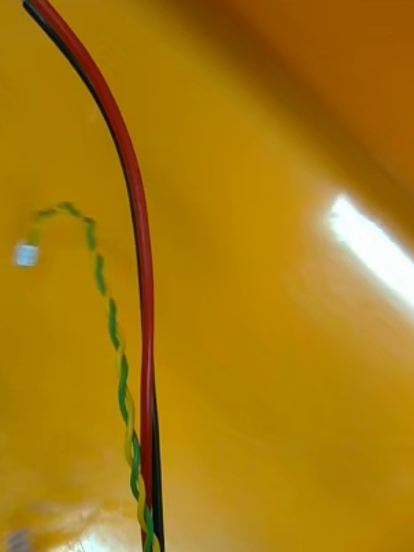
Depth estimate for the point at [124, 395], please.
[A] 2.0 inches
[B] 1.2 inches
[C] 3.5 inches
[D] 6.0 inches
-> [D] 6.0 inches
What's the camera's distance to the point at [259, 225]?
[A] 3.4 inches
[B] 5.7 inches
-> [B] 5.7 inches
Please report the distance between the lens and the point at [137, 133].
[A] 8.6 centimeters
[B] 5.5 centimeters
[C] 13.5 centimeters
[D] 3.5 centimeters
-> [C] 13.5 centimeters
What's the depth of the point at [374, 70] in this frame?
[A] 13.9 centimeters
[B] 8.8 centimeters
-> [A] 13.9 centimeters
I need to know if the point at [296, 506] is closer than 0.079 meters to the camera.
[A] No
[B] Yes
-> [A] No
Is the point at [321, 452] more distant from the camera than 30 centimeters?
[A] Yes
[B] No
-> [B] No
